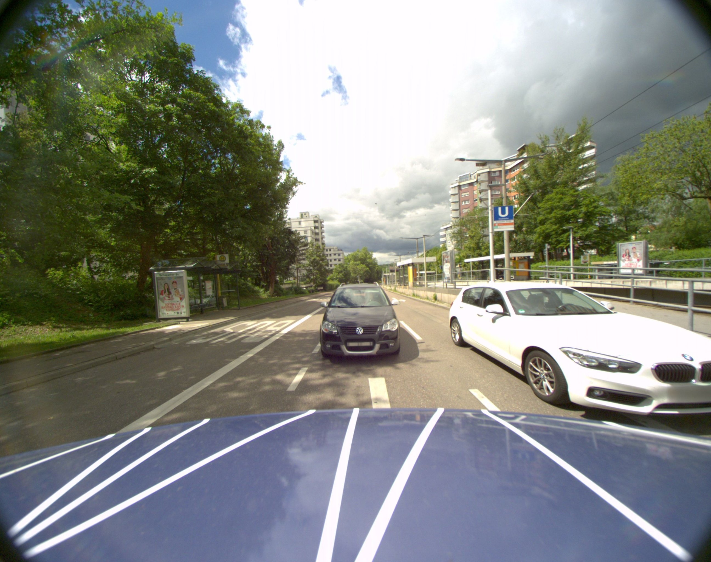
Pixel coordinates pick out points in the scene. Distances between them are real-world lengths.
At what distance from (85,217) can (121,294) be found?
8652mm

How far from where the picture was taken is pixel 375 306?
21.5 ft

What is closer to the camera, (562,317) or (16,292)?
(562,317)

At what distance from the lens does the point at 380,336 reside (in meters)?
4.57

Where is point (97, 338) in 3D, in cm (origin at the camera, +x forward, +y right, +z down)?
(813, -845, 178)

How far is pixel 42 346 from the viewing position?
7396 millimetres

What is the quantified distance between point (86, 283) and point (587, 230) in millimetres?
54206

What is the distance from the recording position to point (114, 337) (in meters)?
8.04

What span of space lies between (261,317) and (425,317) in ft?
28.2

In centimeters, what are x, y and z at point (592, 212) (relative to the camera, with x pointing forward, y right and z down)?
(3855, 3645, -1095)

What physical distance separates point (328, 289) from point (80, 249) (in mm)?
43953

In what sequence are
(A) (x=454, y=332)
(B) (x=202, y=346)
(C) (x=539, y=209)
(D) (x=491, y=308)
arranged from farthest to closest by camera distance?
(C) (x=539, y=209) → (B) (x=202, y=346) → (A) (x=454, y=332) → (D) (x=491, y=308)

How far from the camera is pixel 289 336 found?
8.10 metres

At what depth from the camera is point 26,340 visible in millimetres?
8472

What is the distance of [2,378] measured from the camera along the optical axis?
4.77 m

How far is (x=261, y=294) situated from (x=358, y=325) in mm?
26680

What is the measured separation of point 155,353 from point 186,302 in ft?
15.1

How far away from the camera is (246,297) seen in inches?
1021

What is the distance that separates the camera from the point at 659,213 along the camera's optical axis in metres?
32.0

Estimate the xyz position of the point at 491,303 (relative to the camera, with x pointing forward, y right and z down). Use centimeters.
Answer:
(474, 256, 38)

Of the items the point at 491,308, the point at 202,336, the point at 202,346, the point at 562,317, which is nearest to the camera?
the point at 562,317

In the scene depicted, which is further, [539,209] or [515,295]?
[539,209]

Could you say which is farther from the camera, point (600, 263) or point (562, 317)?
point (600, 263)
